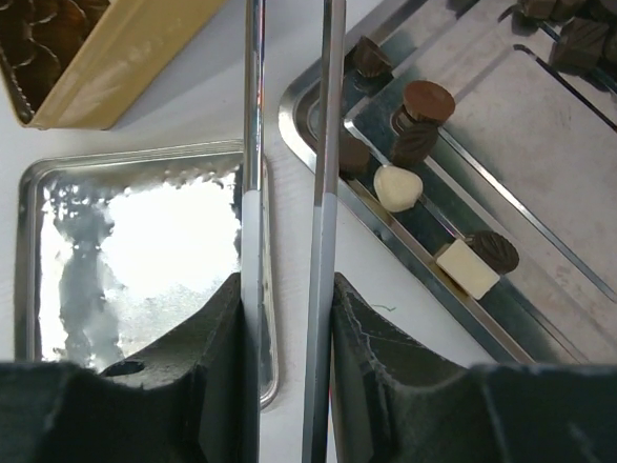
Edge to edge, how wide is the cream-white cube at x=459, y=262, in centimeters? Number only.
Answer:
2.2
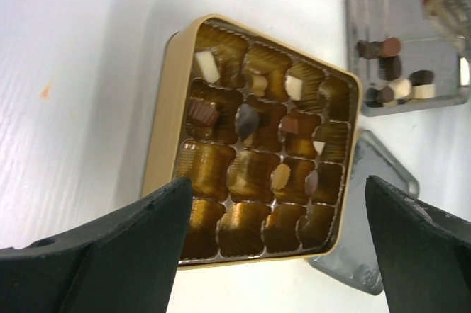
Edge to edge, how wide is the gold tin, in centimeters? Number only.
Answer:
18.8
